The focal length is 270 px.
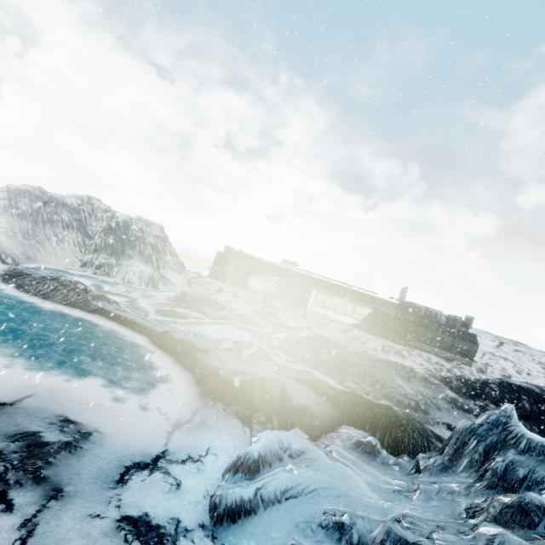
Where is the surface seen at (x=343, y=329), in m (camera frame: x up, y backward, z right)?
(-6.03, -28.61, 7.47)

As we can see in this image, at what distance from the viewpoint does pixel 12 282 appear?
1341 centimetres

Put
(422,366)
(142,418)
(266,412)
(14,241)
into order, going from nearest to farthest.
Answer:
(142,418) → (266,412) → (14,241) → (422,366)

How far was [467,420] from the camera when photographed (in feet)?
49.2

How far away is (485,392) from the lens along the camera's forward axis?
17.9 m

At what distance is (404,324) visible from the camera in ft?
101

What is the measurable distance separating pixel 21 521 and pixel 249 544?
3323 millimetres

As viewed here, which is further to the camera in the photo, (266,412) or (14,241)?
(14,241)

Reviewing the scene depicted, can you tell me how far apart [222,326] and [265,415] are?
37.1 feet

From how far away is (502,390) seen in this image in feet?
59.2

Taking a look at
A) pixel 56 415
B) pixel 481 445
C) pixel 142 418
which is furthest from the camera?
pixel 142 418

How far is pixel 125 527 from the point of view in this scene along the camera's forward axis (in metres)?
4.12

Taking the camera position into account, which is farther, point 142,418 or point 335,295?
point 335,295

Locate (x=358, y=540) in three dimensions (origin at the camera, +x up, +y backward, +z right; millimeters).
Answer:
(-4169, -4242, 1346)

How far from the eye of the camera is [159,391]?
884cm

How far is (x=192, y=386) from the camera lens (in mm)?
9469

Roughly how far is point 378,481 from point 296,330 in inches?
742

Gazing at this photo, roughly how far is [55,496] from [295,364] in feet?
39.6

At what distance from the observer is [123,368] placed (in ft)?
31.6

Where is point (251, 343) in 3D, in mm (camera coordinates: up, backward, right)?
(-4187, -16047, -1229)

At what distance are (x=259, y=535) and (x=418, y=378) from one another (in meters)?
15.9

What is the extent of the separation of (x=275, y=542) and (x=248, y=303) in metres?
25.3
